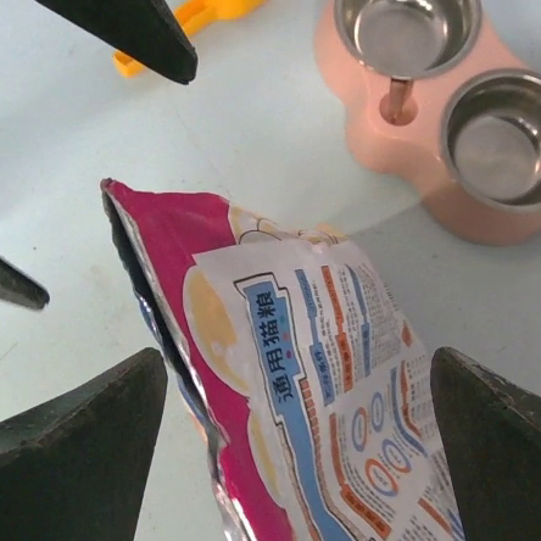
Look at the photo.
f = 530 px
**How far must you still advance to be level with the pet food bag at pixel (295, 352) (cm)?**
about 5.7 cm

